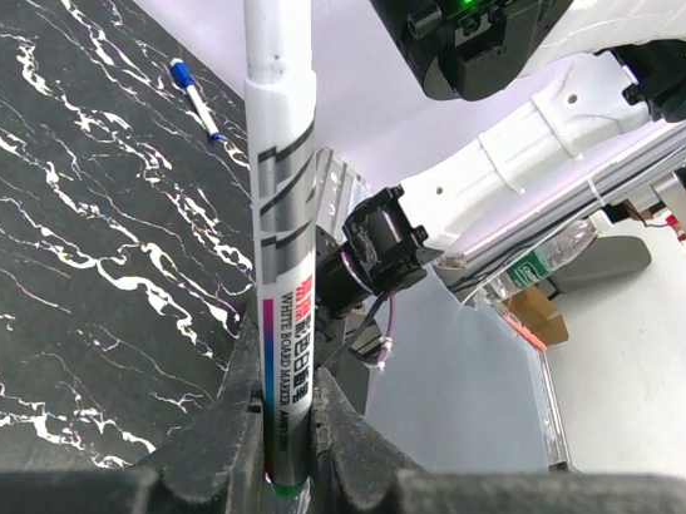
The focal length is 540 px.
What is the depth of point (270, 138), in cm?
7.3
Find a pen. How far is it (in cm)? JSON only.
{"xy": [178, 69], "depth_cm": 61.8}
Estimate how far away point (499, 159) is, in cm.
44.0
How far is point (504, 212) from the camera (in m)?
0.83
